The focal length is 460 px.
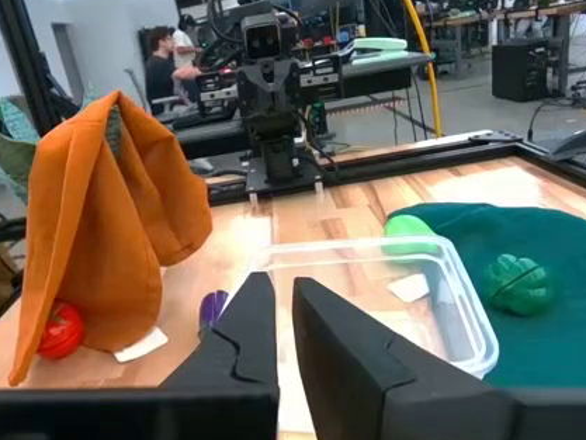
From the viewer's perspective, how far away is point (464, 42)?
497.3 centimetres

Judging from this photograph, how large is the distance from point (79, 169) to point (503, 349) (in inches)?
13.98

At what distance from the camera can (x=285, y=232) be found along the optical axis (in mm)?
616

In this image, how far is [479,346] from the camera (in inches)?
10.67

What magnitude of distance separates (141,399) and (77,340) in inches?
17.44

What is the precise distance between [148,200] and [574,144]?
22.53 inches

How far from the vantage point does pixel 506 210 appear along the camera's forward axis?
0.50 m

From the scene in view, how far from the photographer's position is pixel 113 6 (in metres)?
4.36

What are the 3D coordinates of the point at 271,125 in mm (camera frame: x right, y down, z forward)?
(-36, -150, 734)

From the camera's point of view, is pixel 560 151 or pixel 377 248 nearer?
pixel 377 248

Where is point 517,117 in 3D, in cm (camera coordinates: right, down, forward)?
(172.7, -79.9, 380.7)

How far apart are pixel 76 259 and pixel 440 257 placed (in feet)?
1.03

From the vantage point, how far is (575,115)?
148.00 inches

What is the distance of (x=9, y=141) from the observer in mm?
355

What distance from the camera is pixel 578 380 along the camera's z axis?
1.056 ft

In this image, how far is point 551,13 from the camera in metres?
3.97

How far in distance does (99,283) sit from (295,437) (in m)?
0.23

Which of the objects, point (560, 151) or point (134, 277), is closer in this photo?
point (134, 277)

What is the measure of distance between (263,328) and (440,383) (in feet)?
0.09

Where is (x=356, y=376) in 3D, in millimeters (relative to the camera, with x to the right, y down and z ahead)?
(9, 23, 69)

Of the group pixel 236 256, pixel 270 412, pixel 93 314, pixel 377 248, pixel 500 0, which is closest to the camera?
pixel 270 412

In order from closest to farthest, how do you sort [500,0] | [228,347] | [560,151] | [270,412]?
[270,412] → [228,347] → [560,151] → [500,0]

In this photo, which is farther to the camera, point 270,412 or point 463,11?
point 463,11
